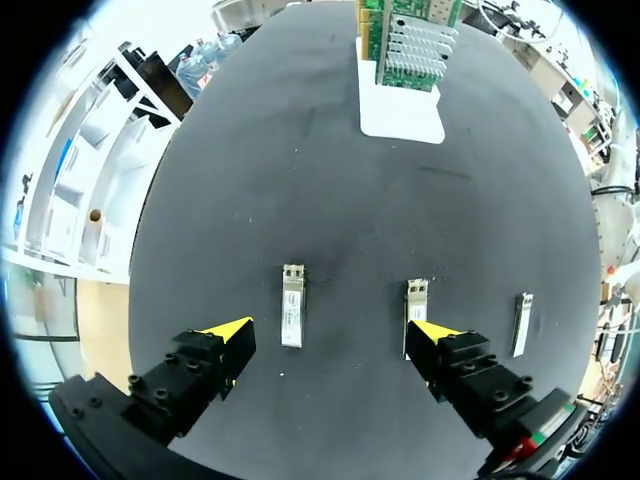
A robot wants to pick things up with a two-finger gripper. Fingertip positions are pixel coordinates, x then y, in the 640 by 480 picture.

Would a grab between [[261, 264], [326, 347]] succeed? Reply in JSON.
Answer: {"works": false, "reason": "slips"}

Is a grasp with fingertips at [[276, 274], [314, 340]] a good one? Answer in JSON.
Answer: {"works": false, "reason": "slips"}

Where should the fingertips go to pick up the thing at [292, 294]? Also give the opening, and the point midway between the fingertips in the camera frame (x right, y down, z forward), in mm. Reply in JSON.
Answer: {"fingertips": [[270, 303], [320, 307]], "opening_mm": 36, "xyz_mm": [-24, 42, 140]}

